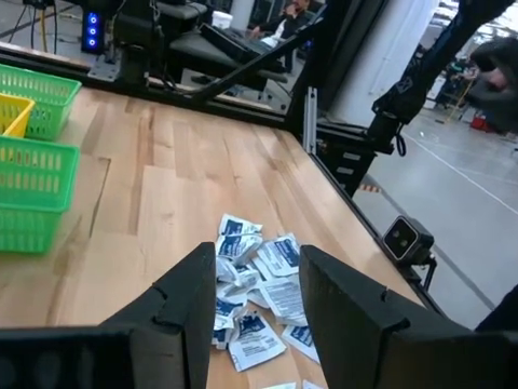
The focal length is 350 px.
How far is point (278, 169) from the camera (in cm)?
61.8
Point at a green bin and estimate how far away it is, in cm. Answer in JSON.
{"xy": [0, 177], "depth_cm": 35.4}
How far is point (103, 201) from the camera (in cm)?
40.1
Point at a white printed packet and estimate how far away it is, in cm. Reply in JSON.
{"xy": [256, 346], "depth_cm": 28.7}
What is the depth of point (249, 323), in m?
0.303
